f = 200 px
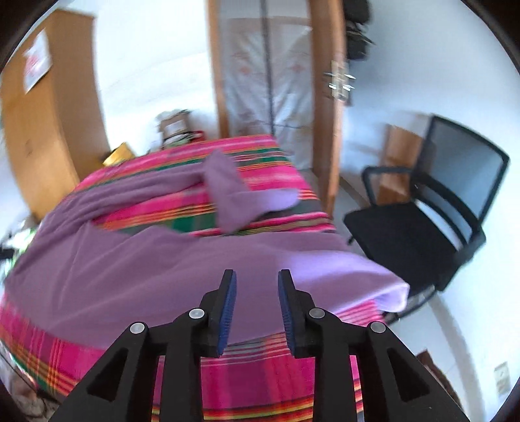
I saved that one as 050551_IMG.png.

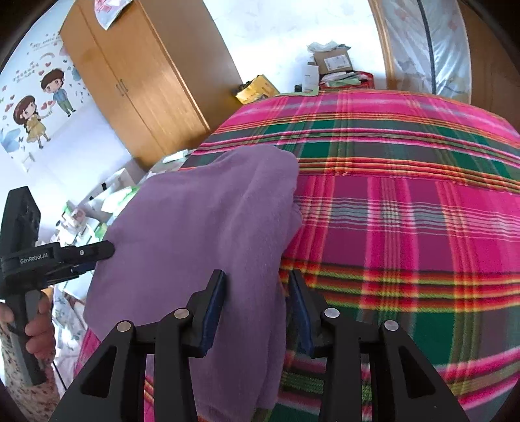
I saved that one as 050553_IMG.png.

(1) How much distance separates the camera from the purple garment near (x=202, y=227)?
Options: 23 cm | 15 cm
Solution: 15 cm
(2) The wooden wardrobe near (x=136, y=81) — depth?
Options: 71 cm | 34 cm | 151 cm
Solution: 71 cm
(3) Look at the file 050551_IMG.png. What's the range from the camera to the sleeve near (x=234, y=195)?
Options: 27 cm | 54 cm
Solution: 27 cm
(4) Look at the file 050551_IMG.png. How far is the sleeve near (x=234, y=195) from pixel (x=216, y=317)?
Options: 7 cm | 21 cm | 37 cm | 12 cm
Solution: 21 cm
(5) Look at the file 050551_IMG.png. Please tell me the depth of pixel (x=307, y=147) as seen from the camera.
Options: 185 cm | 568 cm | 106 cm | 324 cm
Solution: 185 cm
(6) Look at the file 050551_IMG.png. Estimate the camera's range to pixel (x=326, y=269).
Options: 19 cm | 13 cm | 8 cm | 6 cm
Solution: 19 cm
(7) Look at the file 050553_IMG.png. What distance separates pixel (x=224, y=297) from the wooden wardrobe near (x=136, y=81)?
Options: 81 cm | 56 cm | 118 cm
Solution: 118 cm
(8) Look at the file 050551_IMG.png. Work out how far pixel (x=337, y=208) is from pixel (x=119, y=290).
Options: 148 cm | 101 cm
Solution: 148 cm
